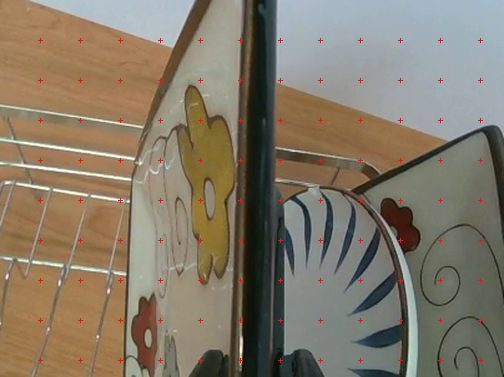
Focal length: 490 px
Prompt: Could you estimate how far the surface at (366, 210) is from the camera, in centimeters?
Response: 26.4 cm

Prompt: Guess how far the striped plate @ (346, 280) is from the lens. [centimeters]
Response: 26.7 cm

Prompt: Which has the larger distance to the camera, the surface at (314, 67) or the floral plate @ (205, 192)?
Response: the surface at (314, 67)

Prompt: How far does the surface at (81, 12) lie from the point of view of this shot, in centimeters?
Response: 50.3 cm

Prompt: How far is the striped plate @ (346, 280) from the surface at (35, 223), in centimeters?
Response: 27.5 cm

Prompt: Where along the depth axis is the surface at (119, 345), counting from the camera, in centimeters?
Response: 37.7 cm

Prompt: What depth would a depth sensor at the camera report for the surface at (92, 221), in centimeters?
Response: 41.7 cm

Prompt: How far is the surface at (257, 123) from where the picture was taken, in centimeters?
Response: 8.1 cm

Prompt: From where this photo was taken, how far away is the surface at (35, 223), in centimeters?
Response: 40.9 cm

